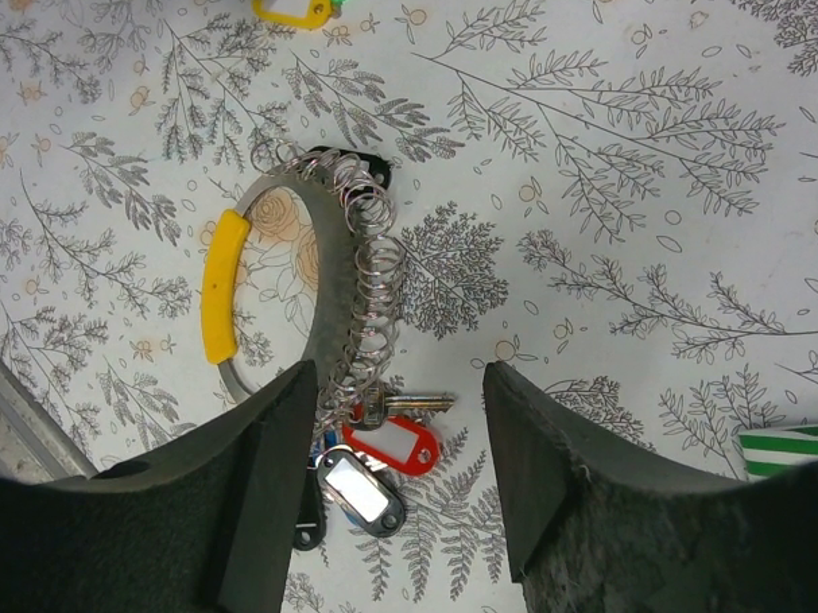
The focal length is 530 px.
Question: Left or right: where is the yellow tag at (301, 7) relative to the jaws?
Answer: left

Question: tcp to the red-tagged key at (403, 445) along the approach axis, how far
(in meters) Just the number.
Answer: 0.025

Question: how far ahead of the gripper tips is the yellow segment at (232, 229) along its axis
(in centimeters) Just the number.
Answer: 12.7

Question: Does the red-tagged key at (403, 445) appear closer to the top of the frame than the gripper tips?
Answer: no

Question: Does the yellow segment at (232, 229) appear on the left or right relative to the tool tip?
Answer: left

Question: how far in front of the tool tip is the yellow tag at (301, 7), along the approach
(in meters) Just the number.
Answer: 0.215

